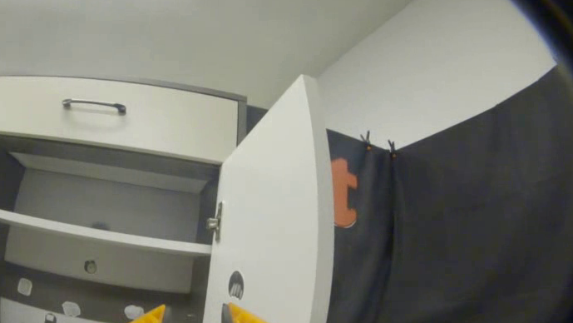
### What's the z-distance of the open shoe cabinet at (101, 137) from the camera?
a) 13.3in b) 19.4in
a) 13.3in

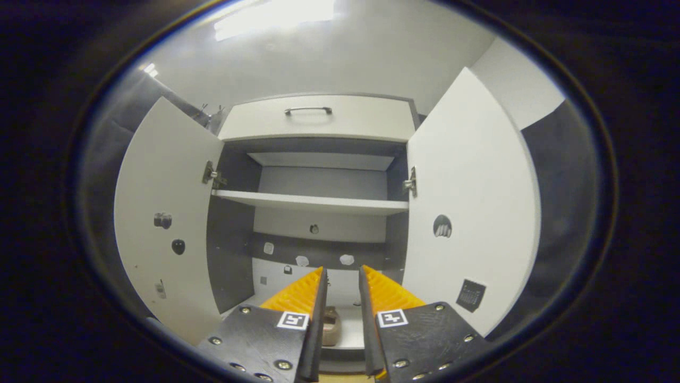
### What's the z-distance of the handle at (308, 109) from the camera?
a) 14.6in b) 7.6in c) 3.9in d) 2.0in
a) 14.6in

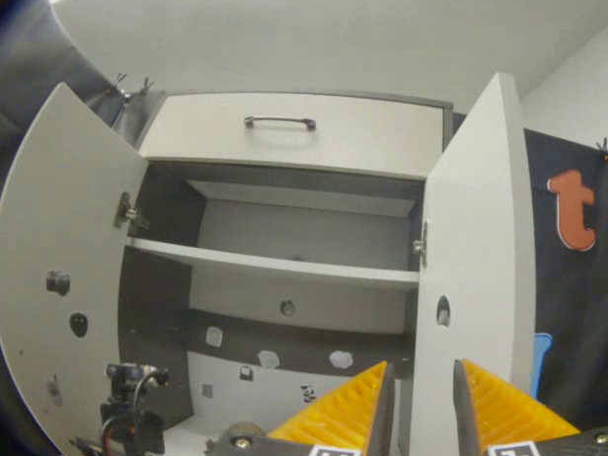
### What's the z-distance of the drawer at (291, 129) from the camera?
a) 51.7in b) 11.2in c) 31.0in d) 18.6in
d) 18.6in

